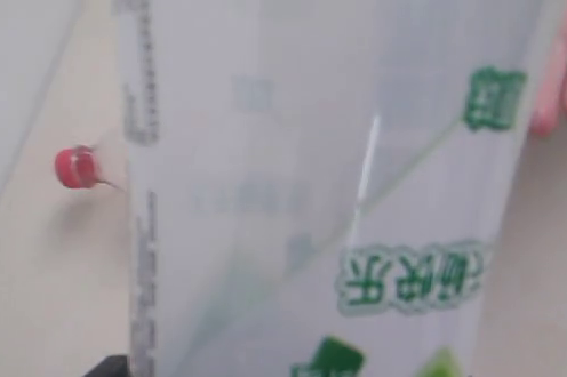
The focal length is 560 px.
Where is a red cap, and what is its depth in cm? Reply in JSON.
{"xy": [74, 165], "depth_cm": 40.3}
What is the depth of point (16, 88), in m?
0.466
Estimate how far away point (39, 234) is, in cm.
45.9
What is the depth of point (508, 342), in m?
0.330
